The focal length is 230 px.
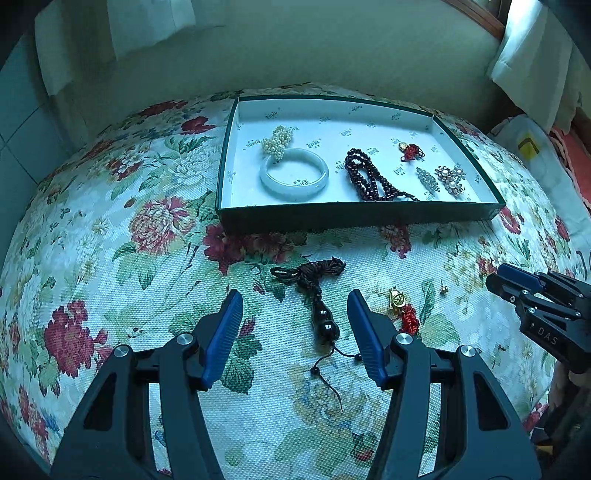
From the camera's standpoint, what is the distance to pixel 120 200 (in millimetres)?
203

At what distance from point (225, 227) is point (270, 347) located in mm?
97

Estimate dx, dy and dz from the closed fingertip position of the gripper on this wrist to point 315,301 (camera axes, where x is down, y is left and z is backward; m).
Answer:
(0.009, -0.014, -0.024)

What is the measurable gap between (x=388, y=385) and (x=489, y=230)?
0.902 ft

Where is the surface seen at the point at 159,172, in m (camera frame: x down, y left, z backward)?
(-0.078, 0.162, -0.228)

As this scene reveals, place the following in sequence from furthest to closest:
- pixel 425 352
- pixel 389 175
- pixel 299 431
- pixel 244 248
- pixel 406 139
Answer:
pixel 406 139 > pixel 389 175 > pixel 244 248 > pixel 299 431 > pixel 425 352

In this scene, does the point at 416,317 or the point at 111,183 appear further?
the point at 111,183

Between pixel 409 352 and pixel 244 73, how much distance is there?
575mm

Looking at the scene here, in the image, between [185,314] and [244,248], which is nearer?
[185,314]

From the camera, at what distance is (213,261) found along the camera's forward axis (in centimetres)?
17.3

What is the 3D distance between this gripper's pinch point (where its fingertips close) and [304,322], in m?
0.033

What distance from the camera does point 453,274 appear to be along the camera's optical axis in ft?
0.585

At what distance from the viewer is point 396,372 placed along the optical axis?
0.062 metres

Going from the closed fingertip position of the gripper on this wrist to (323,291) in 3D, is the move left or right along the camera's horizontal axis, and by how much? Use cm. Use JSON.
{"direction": "right", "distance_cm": 2.1}

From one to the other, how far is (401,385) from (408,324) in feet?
0.344

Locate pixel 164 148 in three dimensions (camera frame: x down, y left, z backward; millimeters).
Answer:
(-122, 177, -255)

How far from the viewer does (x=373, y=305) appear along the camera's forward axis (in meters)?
0.161

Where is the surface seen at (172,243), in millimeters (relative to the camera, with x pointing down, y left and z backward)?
(4, 108, -179)

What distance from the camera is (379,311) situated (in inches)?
6.26

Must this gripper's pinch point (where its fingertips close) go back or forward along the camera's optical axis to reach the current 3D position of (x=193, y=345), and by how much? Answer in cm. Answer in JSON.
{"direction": "back", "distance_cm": 5.9}

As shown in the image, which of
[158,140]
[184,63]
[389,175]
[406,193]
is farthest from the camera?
[184,63]

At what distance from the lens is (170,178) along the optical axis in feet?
0.729

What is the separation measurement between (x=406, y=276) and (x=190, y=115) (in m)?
0.420

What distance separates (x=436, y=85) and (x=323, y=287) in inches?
27.96

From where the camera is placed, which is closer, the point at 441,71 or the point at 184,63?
the point at 184,63

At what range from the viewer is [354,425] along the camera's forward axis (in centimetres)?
11.1

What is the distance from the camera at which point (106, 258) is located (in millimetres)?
163
